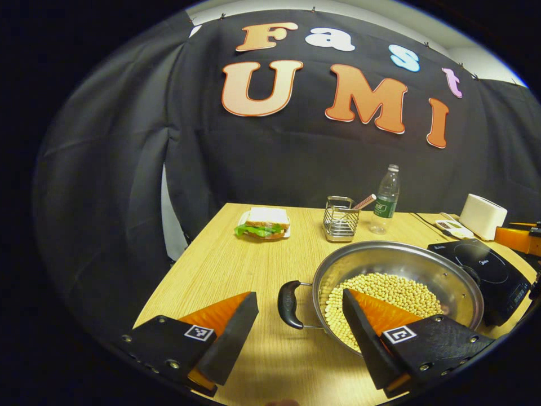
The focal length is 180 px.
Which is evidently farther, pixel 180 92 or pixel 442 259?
pixel 180 92

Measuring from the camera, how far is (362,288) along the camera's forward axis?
0.238 meters

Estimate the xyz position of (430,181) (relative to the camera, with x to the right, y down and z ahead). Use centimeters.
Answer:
(76.9, -12.9, 61.6)

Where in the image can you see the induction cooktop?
(482, 270)

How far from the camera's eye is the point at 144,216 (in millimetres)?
587

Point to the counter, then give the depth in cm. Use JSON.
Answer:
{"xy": [231, 265], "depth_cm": 33.0}

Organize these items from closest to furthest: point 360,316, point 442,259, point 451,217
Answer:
point 360,316
point 442,259
point 451,217

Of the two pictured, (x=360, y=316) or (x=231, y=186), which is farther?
(x=231, y=186)

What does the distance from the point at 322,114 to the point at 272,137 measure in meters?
0.216

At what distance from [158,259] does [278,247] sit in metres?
0.609

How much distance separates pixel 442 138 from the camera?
0.517 meters

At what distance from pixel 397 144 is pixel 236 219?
0.718 metres

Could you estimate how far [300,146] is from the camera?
0.649m

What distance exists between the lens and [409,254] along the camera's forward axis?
0.813 ft

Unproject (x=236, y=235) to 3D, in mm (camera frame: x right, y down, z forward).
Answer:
(-87, 91, 440)

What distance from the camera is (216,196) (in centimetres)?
77.7

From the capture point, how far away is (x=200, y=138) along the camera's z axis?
0.664 m

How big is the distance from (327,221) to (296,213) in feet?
0.490

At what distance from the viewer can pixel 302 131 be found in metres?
0.621

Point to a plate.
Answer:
[243, 220]
